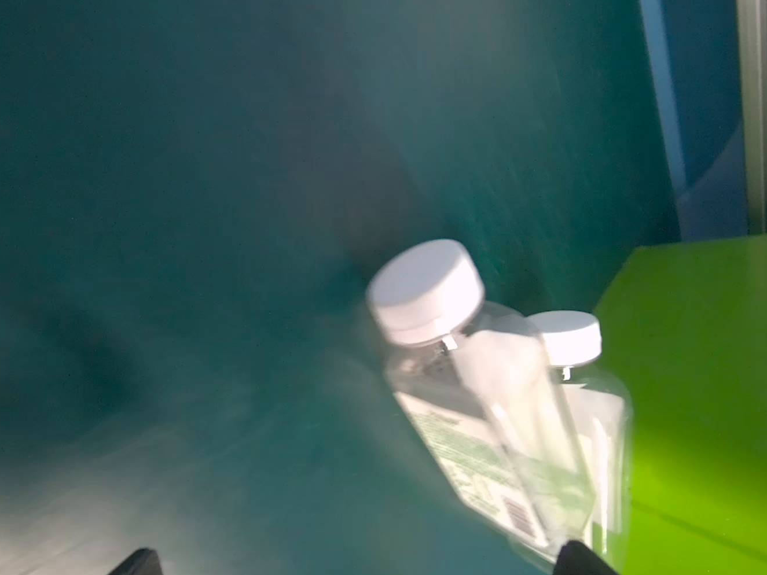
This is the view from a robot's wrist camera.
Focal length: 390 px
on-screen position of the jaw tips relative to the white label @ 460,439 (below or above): Below
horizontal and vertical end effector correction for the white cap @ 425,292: 1.1 in right / 1.5 in up
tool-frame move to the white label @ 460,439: 1.9 in right / 1.0 in down / 2.6 in forward
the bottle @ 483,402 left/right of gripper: Right
